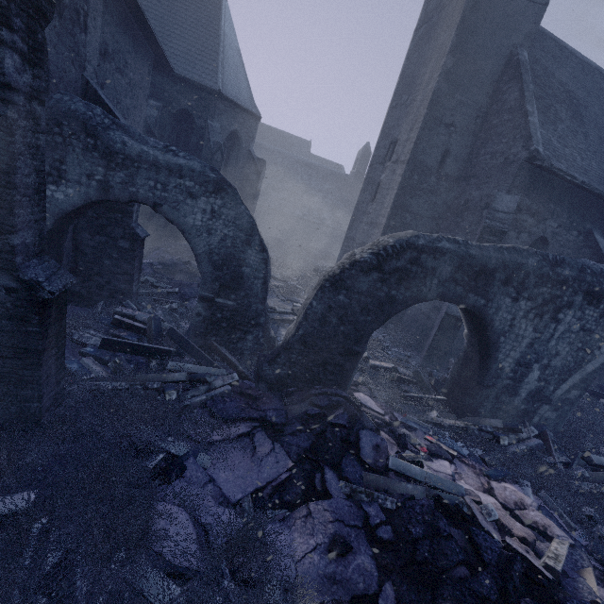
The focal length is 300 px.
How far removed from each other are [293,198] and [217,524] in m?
31.0

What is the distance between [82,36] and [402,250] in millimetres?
7177

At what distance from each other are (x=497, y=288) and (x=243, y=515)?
5978 mm

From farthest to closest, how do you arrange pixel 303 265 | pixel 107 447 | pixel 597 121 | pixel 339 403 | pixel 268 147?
1. pixel 268 147
2. pixel 303 265
3. pixel 597 121
4. pixel 339 403
5. pixel 107 447

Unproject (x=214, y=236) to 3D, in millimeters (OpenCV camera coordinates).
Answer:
(-1734, -1303, 6000)

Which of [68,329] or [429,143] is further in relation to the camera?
[429,143]

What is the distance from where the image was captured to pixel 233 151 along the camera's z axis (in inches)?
634

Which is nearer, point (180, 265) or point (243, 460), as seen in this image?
point (243, 460)

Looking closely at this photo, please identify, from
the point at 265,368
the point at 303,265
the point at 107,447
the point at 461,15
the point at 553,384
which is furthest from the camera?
the point at 303,265

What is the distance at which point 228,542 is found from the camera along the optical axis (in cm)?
330

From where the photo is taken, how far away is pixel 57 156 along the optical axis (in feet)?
17.1

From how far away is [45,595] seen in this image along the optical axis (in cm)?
246

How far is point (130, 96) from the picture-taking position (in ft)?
31.8

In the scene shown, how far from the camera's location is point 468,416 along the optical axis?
283 inches

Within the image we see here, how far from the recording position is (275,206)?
3008 cm

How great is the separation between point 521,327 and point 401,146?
8374 millimetres

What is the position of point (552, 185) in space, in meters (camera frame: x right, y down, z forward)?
(8.29, -3.86, 9.99)

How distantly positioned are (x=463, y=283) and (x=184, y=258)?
10391 mm

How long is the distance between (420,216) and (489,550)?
35.1ft

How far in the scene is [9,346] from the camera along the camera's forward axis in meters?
3.44

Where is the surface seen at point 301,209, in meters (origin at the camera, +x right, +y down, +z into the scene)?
(-0.05, -9.52, 31.23)

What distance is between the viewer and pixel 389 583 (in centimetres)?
326

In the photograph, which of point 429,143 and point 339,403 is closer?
point 339,403
